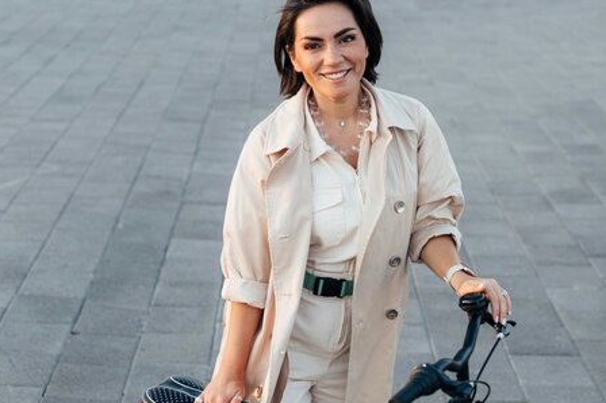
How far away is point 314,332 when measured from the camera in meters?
2.95

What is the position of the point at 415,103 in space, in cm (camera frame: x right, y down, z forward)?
(32, -28, 307)

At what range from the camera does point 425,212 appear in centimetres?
299

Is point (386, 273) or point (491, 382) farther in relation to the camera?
point (491, 382)

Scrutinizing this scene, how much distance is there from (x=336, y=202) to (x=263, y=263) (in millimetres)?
254

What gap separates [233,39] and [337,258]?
9725 millimetres

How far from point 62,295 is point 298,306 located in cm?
317

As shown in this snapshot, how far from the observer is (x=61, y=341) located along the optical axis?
527 cm

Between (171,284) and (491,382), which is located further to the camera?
(171,284)

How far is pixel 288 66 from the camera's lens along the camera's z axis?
304 cm

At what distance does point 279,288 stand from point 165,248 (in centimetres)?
369

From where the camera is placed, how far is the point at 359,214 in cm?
288

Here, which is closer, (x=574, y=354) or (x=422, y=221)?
(x=422, y=221)

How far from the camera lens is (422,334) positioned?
18.0 ft

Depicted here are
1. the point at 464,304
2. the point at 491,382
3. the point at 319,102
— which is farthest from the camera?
the point at 491,382

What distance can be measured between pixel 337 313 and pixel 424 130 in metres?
0.56

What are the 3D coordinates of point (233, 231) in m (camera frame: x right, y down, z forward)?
(-0.18, 0.08, 2.88)

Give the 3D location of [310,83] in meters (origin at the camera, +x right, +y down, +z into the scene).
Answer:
(0.02, -0.32, 2.93)

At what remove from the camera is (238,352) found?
9.54 feet

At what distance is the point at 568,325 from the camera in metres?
5.58

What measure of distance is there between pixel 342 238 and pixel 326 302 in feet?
0.62

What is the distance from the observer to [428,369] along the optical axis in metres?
2.27

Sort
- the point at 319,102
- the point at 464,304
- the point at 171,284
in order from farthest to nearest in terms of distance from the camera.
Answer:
the point at 171,284 → the point at 319,102 → the point at 464,304
